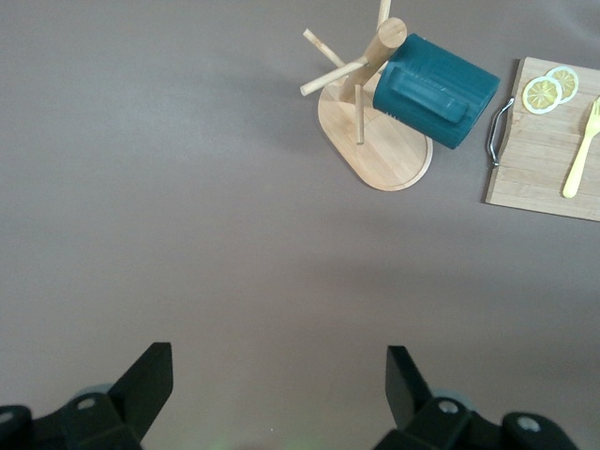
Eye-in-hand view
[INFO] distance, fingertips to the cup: 29 centimeters
